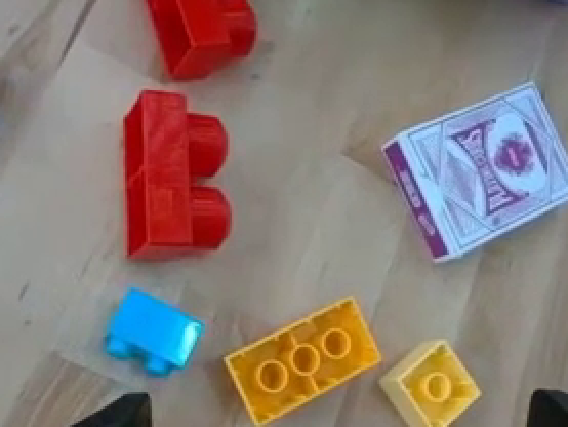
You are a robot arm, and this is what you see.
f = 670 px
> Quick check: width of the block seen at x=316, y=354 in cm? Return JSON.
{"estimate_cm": 3}
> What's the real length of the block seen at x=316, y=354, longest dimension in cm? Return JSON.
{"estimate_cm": 6}
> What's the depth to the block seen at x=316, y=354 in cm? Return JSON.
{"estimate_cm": 28}
